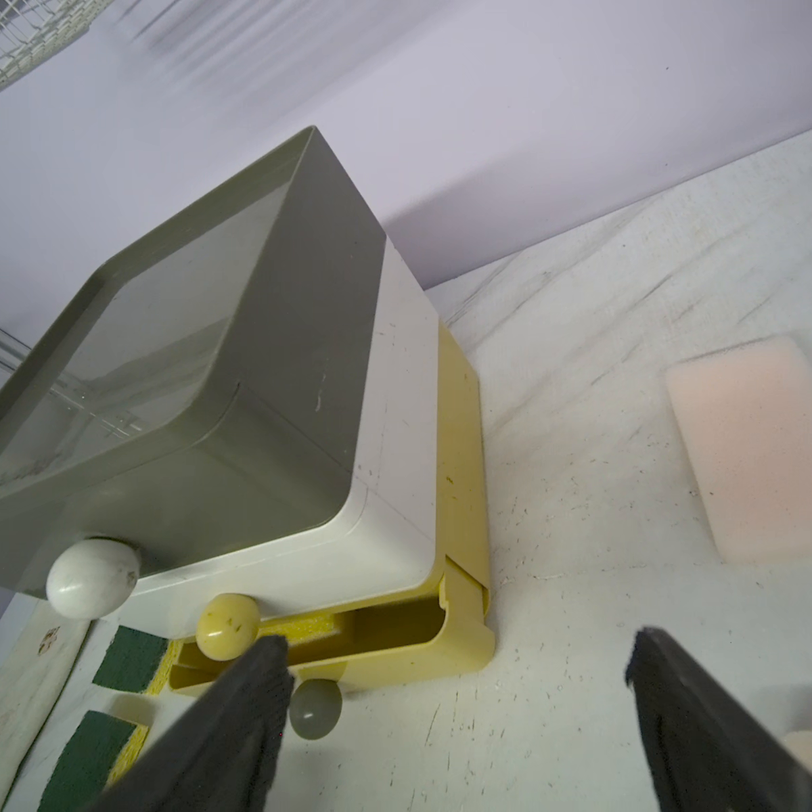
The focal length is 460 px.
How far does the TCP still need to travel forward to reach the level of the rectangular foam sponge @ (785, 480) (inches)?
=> 4.9 inches
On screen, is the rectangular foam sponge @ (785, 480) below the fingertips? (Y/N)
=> N
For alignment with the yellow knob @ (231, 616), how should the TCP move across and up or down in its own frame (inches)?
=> 4.3 inches left / 3.8 inches down
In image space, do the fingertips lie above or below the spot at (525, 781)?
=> above
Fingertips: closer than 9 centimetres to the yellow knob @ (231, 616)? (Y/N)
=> N
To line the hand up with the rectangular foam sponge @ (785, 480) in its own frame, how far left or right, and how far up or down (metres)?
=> 0.162 metres right / 0.048 metres down
